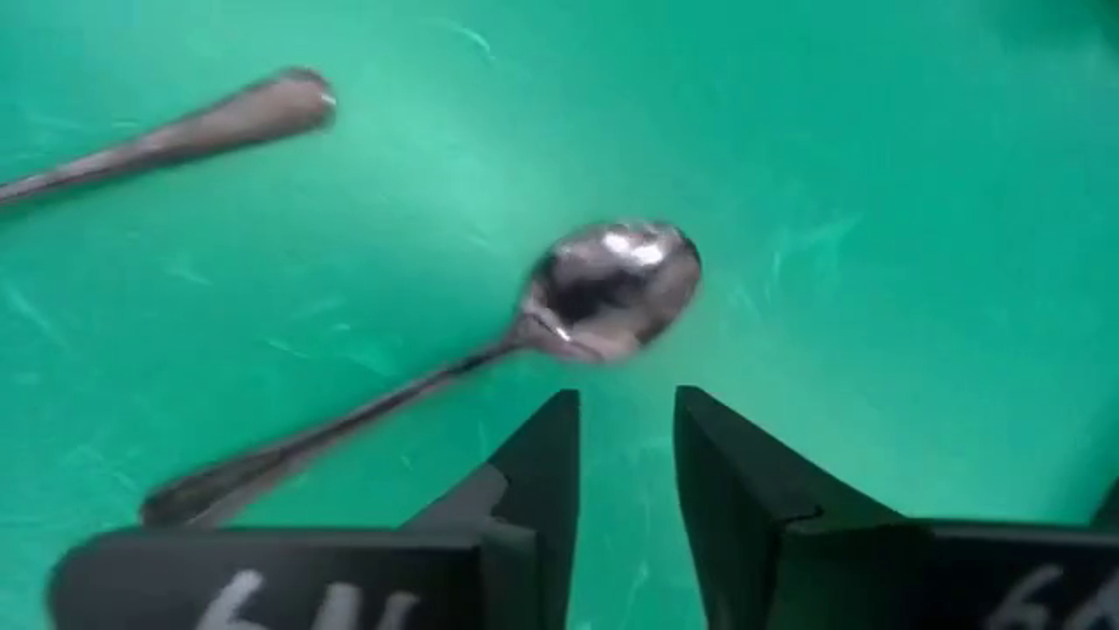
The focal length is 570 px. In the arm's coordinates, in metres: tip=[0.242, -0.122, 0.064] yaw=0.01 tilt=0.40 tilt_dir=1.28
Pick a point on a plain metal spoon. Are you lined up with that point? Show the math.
Plain metal spoon: pixel (605, 294)
Spot straight below the gripper: (572, 379)
Gap right in the image ≈ 0.008 m
Gap up in the image ≈ 0.027 m
Image right, in the arm's axes = (cos(yaw), sin(yaw)) = (cos(0.01), sin(0.01)) = (1.000, 0.010)
Image up, in the arm's axes = (-sin(yaw), cos(yaw)) = (-0.010, 1.000)
Move = gap right × image right + gap up × image up = 0.008 × (1.000, 0.010) + 0.027 × (-0.010, 1.000) = (0.008, 0.027) m
New position = tip + move = (0.242, -0.122) + (0.008, 0.027) = (0.250, -0.095) m
Distance to move = √(0.008² + 0.027²) = 0.028 m
Lined up (within 0.02 m)? 0.028 ≥ 0.02, so no
